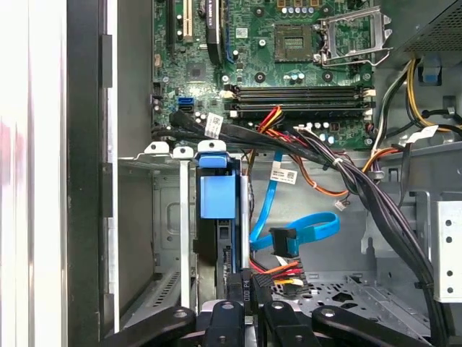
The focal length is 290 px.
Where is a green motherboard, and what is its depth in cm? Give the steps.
Pixel: (262, 66)
Opposite edges: (153, 74), (372, 74)
Span in pixels = 372 - 153 = 219 px
Real span ≈ 24.3 cm
Depth = focal length · real span / span in pixels = 290 · 24.3 / 219 = 32.2 cm
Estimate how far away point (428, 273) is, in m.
0.196
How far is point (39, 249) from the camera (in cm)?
16.3
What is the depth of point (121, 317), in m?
0.204
